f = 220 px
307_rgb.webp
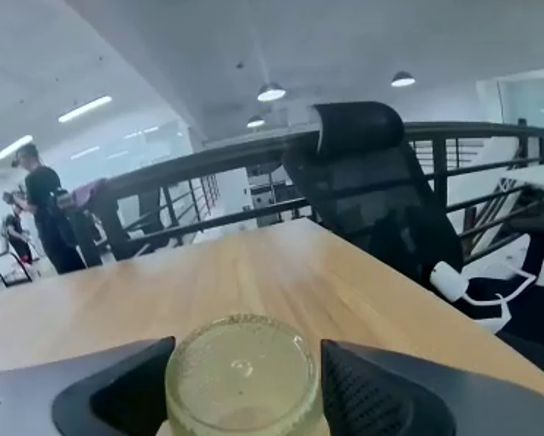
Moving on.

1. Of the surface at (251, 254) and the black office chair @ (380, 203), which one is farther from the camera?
the black office chair @ (380, 203)
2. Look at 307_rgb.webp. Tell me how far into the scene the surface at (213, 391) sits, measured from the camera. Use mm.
67 mm
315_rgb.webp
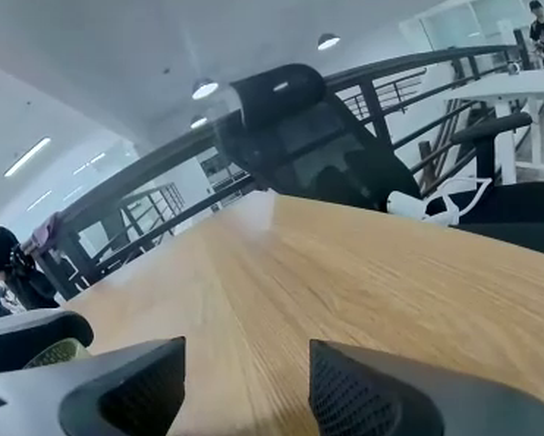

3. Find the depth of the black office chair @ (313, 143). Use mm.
703 mm
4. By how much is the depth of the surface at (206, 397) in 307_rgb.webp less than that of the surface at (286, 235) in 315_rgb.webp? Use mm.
270 mm
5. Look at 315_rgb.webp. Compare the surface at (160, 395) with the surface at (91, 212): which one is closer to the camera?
the surface at (160, 395)
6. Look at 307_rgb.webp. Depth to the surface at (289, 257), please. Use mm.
459 mm
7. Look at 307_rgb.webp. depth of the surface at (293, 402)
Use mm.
68 mm
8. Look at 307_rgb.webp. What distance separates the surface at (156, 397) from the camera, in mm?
63 mm
